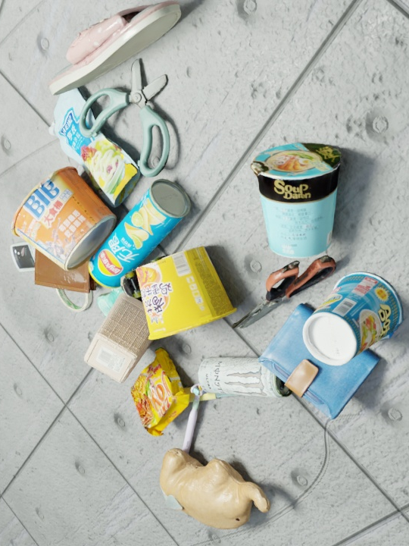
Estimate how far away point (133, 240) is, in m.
1.06
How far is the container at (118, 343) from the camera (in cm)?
115.4
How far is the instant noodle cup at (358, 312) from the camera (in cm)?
87.4
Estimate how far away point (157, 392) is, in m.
1.17
